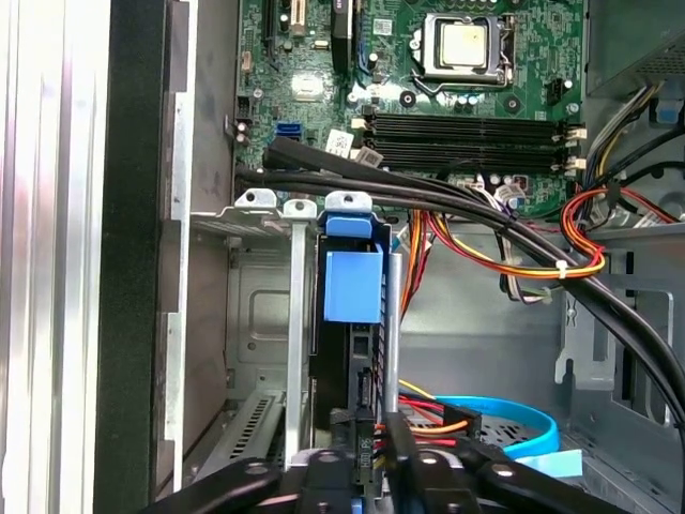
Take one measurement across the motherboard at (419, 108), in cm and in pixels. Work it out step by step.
True span ~ 24.1 cm
Edges: (238, 108), (580, 108)
Apparent span = 580 - 238 = 342 px
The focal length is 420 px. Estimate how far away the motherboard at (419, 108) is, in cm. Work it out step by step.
Depth = focal length * true span / apparent span = 420 * 24.1 / 342 = 29.6 cm
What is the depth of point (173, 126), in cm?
14.5
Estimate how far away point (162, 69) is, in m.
0.139
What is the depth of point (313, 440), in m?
0.160
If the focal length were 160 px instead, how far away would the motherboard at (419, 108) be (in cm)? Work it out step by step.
Depth = focal length * true span / apparent span = 160 * 24.1 / 342 = 11.3 cm
